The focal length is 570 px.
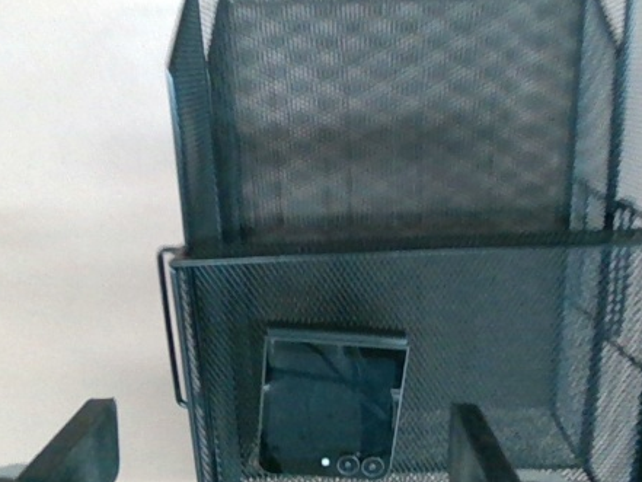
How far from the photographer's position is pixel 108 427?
14.7 cm

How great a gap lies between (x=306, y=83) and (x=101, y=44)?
5.59 inches

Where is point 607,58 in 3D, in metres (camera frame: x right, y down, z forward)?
(0.173, -0.110, 0.330)

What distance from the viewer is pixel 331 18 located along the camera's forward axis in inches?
14.34

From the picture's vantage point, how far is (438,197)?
0.401 meters

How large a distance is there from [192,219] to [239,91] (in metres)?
0.128

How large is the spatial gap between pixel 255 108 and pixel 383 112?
8.8cm

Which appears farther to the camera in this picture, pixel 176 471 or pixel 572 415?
pixel 176 471

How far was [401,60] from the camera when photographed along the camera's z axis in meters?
0.373

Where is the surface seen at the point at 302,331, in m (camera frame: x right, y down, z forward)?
(-0.009, 0.045, 0.284)

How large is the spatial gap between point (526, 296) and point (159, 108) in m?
0.298

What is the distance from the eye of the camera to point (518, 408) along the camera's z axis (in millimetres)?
449

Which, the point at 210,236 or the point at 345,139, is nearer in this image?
the point at 210,236

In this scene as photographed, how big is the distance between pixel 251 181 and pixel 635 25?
0.254 metres

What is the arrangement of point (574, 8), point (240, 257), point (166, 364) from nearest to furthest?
point (240, 257), point (574, 8), point (166, 364)

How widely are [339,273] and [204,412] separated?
15.3cm

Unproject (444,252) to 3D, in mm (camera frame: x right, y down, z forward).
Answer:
(55, 5, 251)

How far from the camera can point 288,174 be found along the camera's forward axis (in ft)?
1.304

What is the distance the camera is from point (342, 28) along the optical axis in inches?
14.43

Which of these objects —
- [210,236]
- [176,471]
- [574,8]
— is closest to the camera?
[210,236]

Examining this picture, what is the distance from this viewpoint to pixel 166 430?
18.25 inches

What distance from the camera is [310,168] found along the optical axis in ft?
1.299

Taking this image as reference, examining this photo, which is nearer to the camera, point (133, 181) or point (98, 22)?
point (98, 22)
